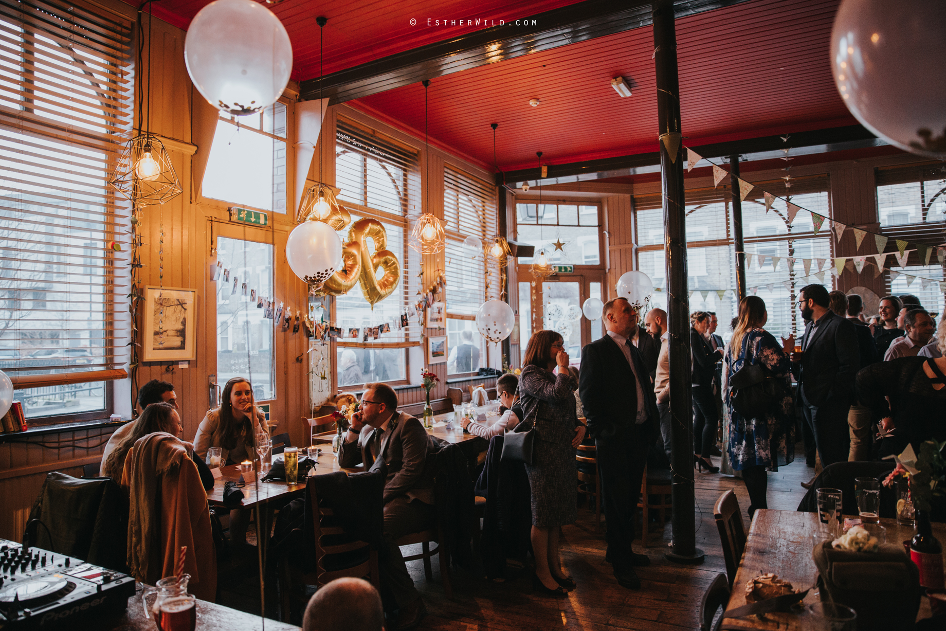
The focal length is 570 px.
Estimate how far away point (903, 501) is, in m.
2.12
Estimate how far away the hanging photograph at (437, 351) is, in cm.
769.9
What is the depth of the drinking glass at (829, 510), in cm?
193.7
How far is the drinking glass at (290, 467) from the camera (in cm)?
326.0
